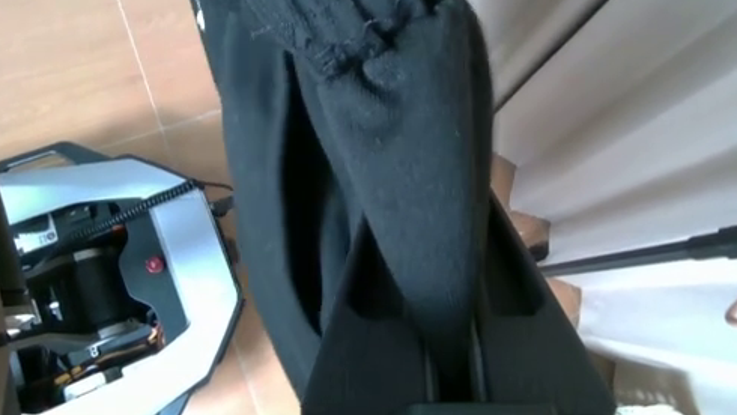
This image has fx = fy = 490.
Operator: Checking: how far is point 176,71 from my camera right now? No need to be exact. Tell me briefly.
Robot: Around 48 in.
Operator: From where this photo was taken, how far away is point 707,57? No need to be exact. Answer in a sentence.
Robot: The depth is 24 in.
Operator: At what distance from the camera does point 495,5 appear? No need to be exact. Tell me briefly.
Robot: 39 in.
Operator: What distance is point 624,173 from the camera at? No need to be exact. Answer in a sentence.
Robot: That's 34 in.
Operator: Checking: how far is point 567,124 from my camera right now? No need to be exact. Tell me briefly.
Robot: About 39 in.
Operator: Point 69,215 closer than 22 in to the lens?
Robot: Nope
